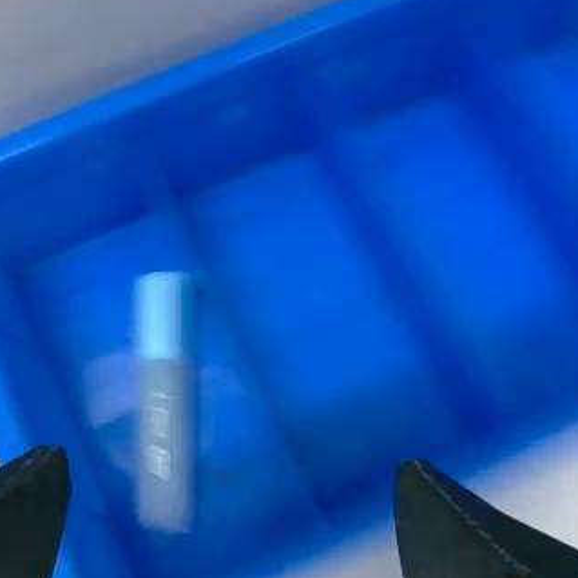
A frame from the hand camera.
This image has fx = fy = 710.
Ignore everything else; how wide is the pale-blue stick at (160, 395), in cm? Somewhere near 2.7 centimeters.
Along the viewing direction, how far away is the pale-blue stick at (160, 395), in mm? Close to 325 millimeters.
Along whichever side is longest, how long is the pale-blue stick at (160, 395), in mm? It measures roughly 123 millimeters.
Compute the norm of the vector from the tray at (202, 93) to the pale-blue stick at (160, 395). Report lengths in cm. It comes to 13.2 centimeters.
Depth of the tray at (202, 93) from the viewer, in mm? Somewhere near 300 millimeters.
